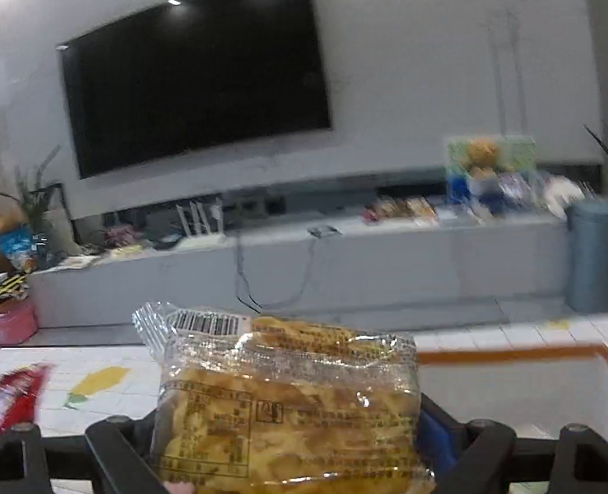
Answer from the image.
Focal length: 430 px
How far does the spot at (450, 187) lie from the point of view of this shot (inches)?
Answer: 65.6 inches
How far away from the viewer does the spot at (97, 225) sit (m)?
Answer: 1.999 meters
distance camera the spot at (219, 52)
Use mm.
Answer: 1569 millimeters
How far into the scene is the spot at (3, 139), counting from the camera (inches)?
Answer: 75.0 inches
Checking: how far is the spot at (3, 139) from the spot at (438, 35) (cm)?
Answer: 217.4 centimeters
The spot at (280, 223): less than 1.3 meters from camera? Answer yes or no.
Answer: No
